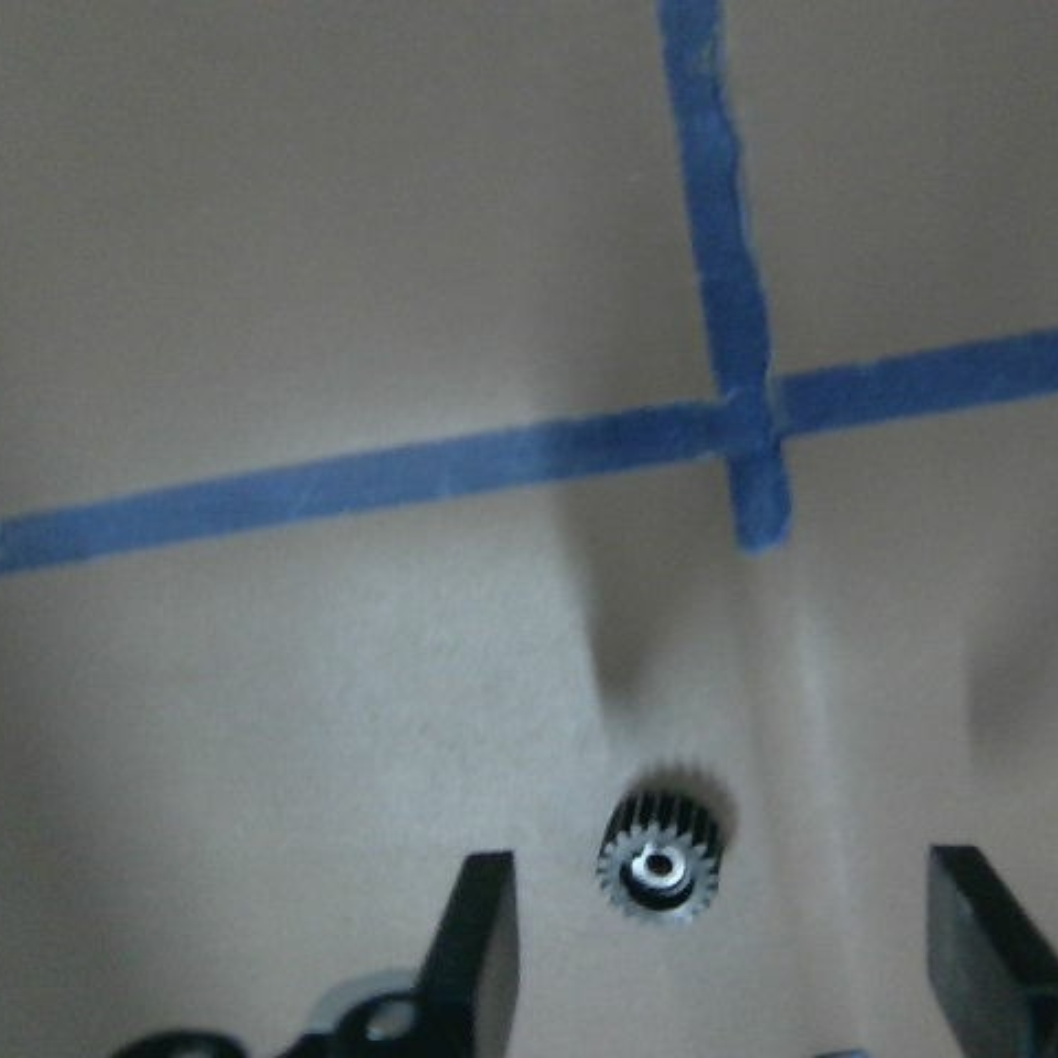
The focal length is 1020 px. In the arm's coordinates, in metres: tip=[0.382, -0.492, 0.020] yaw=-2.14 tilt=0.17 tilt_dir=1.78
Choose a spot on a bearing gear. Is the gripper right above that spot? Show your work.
Bearing gear: at (660, 847)
Spot straight below the gripper: (728, 825)
Gap right in the image ≈ -0.011 m
Gap up in the image ≈ -0.003 m
Image right, in the arm's axes = (cos(yaw), sin(yaw)) = (cos(-2.14), sin(-2.14)) = (-0.539, -0.842)
Image up, in the arm's axes = (-sin(yaw), cos(yaw)) = (0.842, -0.539)
Move = gap right · image right + gap up · image up = -0.011 · (-0.539, -0.842) + (-0.003) · (0.842, -0.539) = (0.003, 0.011) m
New position = tip + move = (0.382, -0.492) + (0.003, 0.011) = (0.385, -0.481) m
Distance to move = √(0.003² + 0.011²) = 0.011 m
Lined up (within 0.02 m)? 0.011 < 0.02, so yes
